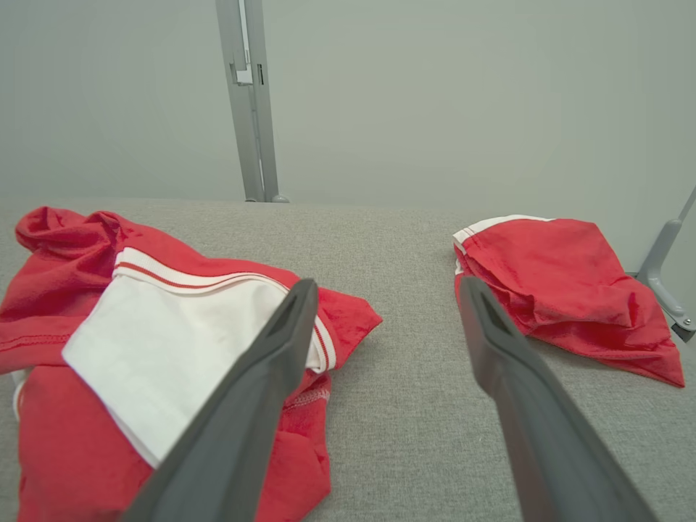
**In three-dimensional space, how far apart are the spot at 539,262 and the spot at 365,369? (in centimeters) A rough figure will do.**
18 centimeters

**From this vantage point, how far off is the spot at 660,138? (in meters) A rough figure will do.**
0.69 meters

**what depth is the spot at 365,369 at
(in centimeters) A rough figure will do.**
25 centimeters

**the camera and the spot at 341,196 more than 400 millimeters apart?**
Yep

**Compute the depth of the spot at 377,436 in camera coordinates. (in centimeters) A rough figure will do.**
21 centimeters

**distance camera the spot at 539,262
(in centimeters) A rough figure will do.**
30 centimeters

